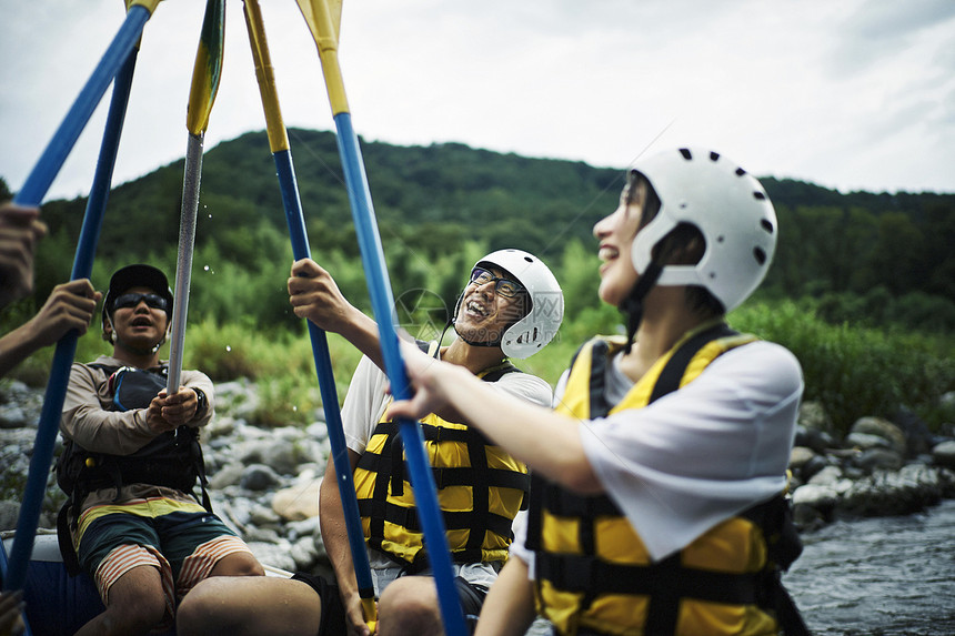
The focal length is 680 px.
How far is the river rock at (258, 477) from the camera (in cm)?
598.0
